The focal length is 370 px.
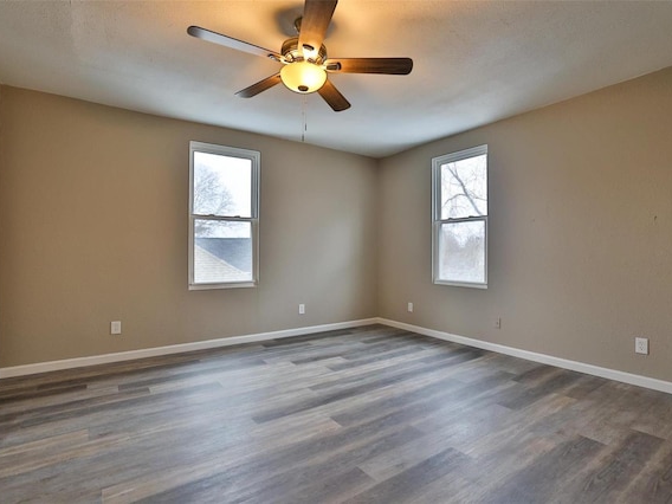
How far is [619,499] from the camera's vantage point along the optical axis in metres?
1.62

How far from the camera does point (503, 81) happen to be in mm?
3018

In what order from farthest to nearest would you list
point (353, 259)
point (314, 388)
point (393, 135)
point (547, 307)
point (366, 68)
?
point (353, 259) → point (393, 135) → point (547, 307) → point (314, 388) → point (366, 68)

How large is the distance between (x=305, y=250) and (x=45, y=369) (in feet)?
9.63

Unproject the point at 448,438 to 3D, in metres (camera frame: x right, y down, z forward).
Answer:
(0.68, 1.11, 2.16)

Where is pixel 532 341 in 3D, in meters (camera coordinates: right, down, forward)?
(2.02, 0.91, 3.69)

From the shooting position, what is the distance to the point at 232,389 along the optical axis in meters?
2.94

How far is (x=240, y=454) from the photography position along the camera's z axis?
2.01m

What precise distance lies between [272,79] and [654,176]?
3.07 m

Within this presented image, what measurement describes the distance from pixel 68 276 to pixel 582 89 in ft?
16.3

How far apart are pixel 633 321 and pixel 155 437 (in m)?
3.69

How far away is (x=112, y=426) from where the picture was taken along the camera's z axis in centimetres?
235

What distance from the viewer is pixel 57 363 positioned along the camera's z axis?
3.45 metres

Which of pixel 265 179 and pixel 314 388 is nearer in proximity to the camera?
pixel 314 388

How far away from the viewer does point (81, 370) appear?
342cm

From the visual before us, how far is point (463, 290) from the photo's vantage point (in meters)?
4.40

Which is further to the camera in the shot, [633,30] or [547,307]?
[547,307]

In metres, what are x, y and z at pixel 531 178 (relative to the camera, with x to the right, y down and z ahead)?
(2.01, -0.76, 3.70)

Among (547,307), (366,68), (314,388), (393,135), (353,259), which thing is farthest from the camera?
(353,259)

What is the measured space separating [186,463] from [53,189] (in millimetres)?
2897

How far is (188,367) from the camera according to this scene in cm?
351

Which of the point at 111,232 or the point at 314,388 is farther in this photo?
the point at 111,232

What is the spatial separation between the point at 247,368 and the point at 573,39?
3649 millimetres
